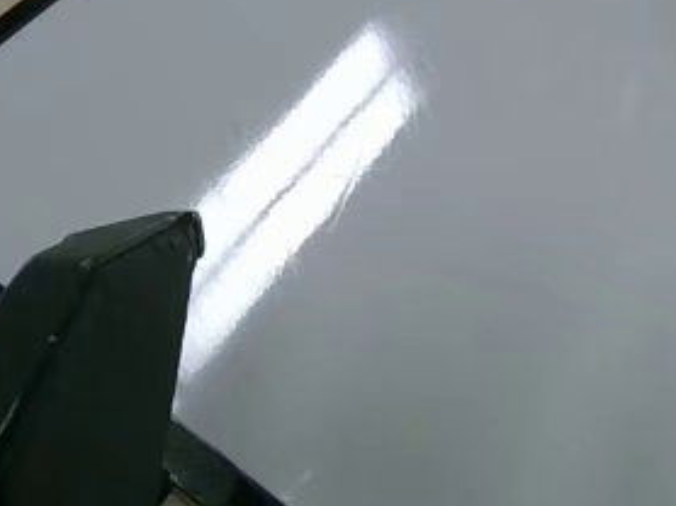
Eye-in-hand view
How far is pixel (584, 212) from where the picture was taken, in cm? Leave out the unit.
20.5
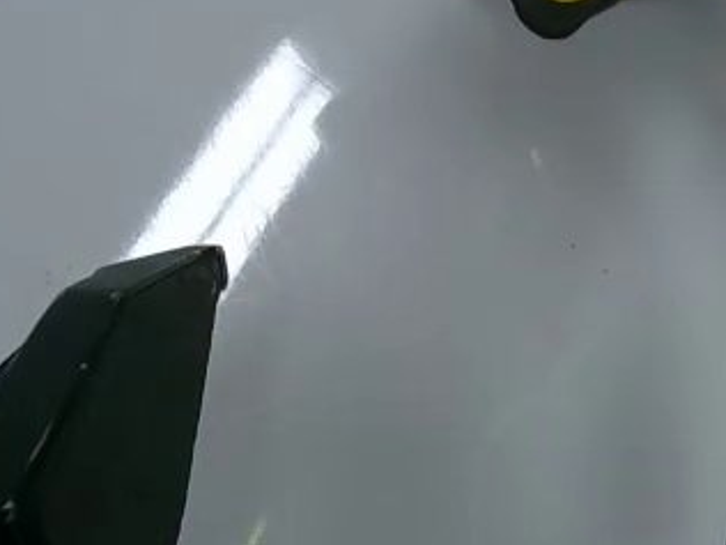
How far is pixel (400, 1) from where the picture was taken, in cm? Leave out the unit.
21.2
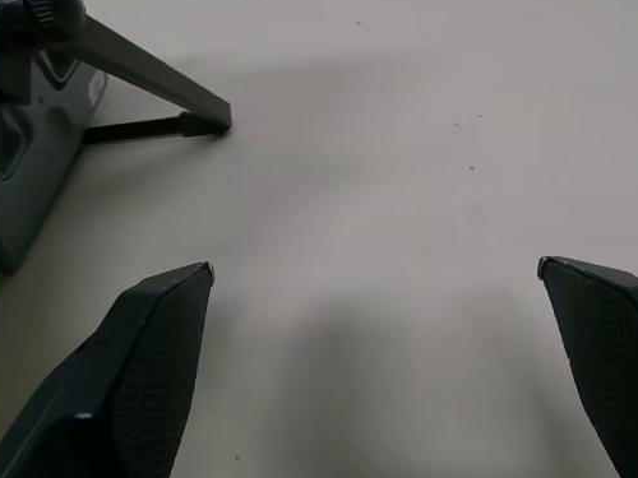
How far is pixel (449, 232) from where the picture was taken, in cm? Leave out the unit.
13.9
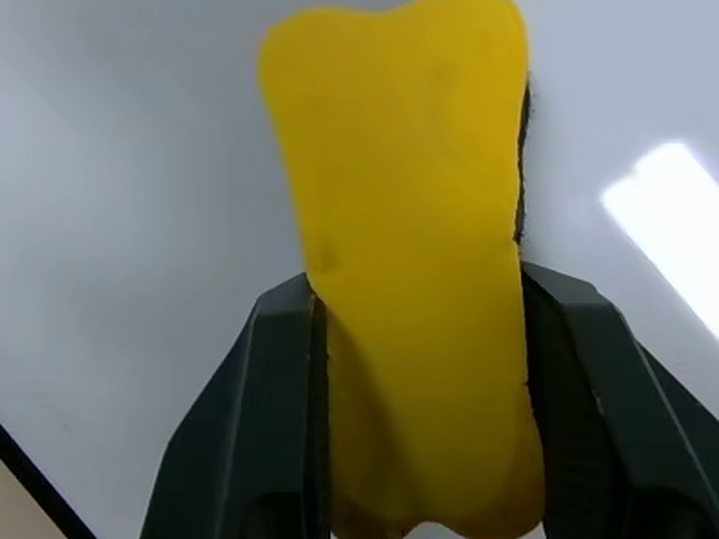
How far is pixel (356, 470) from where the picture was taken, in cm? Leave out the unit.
8.6
